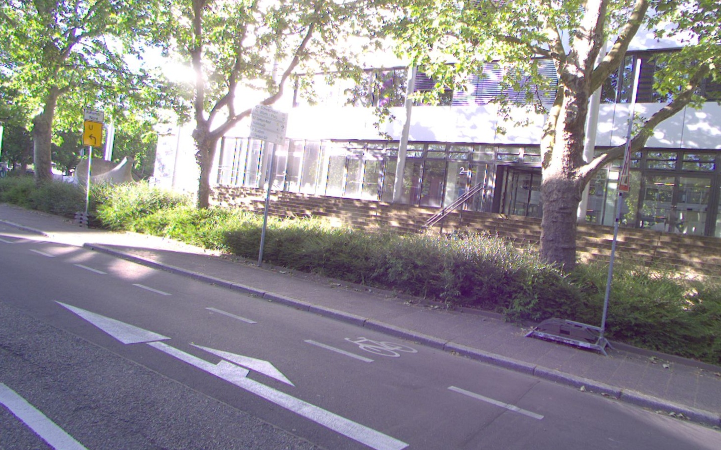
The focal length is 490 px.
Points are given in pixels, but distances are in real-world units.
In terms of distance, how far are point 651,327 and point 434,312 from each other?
11.1 ft

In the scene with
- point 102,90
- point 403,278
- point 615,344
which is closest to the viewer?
point 615,344

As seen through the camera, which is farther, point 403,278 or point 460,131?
point 460,131

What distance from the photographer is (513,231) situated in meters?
16.1

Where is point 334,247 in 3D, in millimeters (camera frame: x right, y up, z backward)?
(-561, -484, -11037)

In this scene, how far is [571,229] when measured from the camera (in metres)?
8.29

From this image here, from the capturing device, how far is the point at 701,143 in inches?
670

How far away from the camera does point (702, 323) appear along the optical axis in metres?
7.03

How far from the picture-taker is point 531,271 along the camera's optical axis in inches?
321

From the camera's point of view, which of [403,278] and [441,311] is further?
[403,278]

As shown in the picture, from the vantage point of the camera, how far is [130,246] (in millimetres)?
12865

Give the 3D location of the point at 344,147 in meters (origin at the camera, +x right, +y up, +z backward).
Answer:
(-0.87, 4.34, -28.71)

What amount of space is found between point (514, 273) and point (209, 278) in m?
5.82

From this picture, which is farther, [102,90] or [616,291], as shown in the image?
[102,90]

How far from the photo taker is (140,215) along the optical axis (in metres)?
15.2

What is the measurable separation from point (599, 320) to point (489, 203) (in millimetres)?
15249

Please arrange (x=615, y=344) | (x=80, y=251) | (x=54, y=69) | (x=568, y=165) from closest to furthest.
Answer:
(x=615, y=344), (x=568, y=165), (x=80, y=251), (x=54, y=69)

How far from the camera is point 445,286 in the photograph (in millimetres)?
8886

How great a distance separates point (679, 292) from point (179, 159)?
27848 mm

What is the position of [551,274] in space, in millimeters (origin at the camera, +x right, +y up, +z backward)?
(3214, -793, -8013)

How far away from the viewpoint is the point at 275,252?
11.7 metres

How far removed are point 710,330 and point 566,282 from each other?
2.11 metres

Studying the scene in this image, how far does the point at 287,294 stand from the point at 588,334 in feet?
16.6
